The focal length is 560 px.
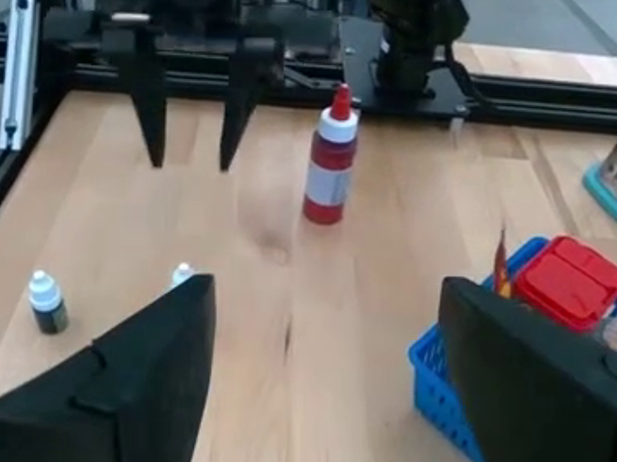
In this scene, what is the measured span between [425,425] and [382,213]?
0.19 metres

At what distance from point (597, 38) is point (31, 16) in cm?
299.6

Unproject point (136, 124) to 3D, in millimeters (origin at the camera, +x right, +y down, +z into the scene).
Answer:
(-168, -104, 533)

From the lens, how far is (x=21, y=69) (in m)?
0.49

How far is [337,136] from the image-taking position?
406 mm

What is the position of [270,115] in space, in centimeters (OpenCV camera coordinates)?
(-4.0, -11.9, 57.1)

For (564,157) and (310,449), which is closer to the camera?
(310,449)

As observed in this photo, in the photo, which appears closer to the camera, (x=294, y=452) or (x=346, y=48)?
(x=294, y=452)

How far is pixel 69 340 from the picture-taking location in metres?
0.36

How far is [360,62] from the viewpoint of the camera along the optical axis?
2.037 ft

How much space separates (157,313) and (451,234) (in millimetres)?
413

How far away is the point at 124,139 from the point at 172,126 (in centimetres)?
5.0

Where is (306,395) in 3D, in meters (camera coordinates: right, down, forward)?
(-0.002, 0.102, 0.352)

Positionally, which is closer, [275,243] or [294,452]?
[294,452]

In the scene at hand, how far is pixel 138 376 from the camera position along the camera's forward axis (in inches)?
2.60

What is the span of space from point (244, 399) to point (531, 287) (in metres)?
0.18

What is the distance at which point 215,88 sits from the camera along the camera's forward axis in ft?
1.88

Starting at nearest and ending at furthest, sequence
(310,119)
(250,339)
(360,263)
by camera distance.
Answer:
(250,339) → (360,263) → (310,119)

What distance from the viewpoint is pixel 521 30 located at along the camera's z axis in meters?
2.81

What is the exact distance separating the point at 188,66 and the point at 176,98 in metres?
0.05

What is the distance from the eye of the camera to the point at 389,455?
33.2 cm

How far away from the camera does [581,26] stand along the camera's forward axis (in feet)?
9.58

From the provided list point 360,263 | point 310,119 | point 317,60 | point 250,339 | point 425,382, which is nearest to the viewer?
point 425,382
